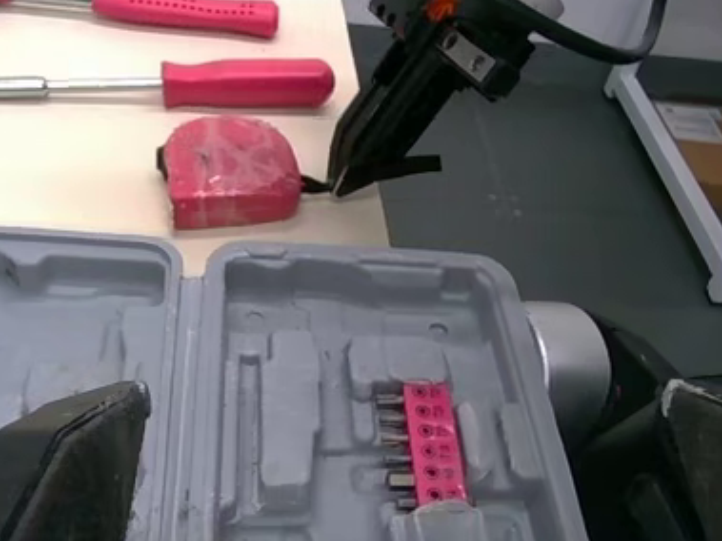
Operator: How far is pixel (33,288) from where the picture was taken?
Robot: 27.6 cm
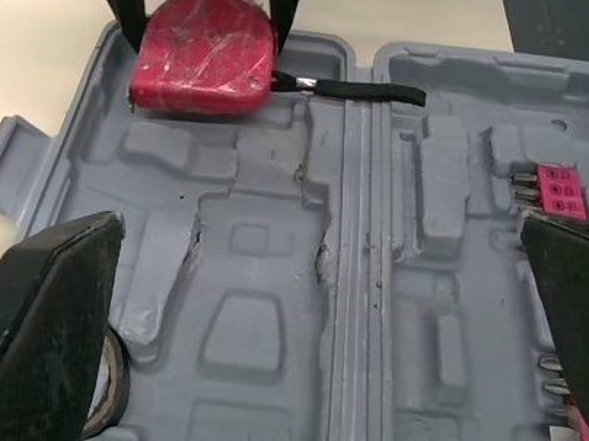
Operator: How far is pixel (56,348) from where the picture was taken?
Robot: 7.0 cm
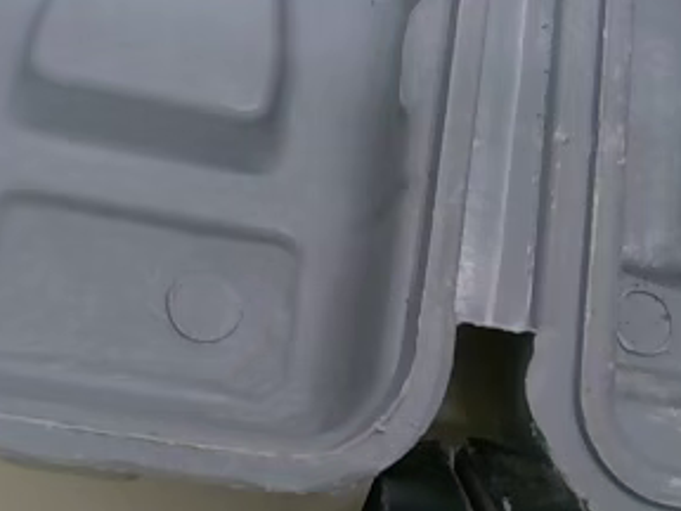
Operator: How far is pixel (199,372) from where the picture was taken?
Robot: 10.1 cm
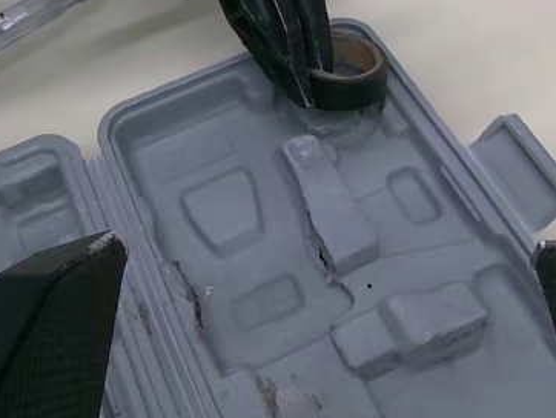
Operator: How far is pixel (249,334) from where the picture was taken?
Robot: 20.8 cm
